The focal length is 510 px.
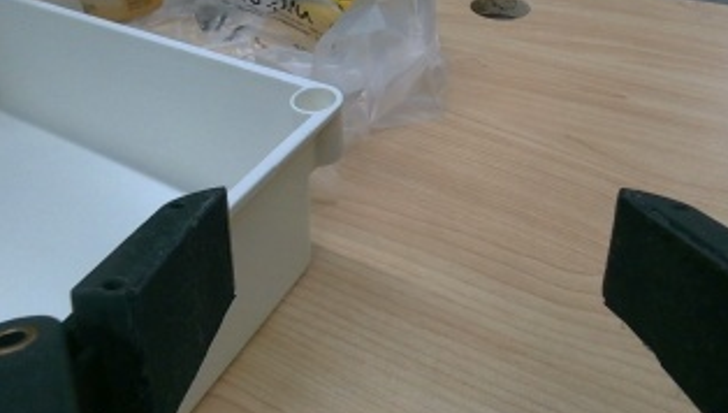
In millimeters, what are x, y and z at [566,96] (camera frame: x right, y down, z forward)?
(130, -71, 316)

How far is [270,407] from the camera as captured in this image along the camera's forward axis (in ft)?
0.61

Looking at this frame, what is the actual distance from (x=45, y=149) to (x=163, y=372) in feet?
0.90

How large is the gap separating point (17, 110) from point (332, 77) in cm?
20.4

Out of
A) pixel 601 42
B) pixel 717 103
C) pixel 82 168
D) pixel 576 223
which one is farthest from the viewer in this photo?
pixel 601 42

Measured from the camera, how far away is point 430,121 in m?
0.30

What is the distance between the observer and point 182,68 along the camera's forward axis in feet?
0.71

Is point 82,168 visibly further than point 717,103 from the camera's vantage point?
No

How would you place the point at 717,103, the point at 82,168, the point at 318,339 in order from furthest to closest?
the point at 717,103, the point at 82,168, the point at 318,339

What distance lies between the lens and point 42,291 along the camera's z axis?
222 mm

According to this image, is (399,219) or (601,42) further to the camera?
(601,42)

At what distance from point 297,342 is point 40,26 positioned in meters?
0.21

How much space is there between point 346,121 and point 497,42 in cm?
16.2

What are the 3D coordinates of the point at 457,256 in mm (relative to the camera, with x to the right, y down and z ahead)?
(43, 23, 231)

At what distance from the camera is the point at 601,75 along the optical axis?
1.089 ft

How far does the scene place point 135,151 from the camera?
0.883 ft

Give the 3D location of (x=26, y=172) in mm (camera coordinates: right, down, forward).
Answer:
(-185, -19, 278)

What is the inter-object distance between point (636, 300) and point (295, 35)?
326 mm

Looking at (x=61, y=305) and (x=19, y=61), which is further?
(x=19, y=61)

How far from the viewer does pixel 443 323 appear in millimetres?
208

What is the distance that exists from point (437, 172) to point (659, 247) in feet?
0.63

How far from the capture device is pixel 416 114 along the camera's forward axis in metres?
0.30

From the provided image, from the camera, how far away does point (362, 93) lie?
0.28 m
